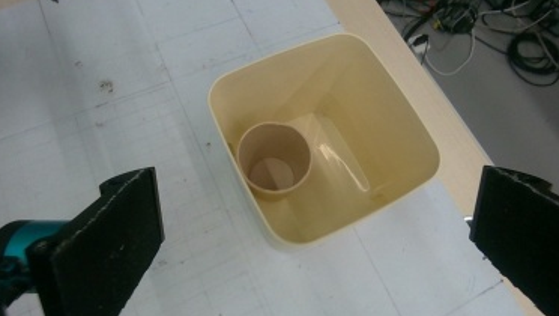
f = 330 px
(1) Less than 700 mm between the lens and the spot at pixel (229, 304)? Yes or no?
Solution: yes
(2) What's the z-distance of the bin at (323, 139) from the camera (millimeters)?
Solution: around 414 mm
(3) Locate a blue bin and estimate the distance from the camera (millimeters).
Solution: not in this picture
